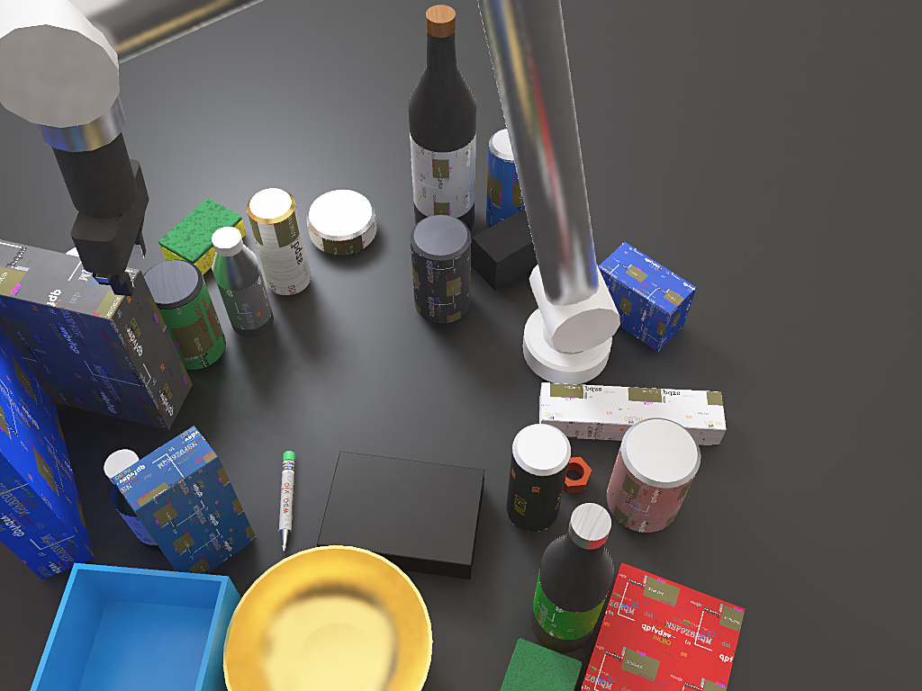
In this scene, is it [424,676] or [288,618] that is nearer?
[424,676]

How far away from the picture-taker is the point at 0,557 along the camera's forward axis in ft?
2.939

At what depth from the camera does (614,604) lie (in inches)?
33.00

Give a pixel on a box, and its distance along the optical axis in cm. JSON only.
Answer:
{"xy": [646, 295], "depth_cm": 99.2}

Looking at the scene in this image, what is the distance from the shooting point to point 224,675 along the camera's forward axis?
77.3 centimetres

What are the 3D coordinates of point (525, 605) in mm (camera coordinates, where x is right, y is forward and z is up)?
(62, 869, -251)

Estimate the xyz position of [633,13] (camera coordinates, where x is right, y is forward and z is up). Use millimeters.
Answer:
(267, 1399, 513)

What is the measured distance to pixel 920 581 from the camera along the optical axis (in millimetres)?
883

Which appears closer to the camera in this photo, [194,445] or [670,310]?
[194,445]

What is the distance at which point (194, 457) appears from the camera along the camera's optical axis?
0.762 metres

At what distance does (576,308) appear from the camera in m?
0.912

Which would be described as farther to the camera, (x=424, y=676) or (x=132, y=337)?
(x=132, y=337)

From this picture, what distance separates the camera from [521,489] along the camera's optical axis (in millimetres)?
839

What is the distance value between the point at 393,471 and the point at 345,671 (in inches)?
7.65

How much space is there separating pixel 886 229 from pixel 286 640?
2.862 feet

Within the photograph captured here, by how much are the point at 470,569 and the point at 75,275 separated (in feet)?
1.513

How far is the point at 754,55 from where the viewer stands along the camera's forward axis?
52.84 inches

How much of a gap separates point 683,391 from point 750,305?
182mm
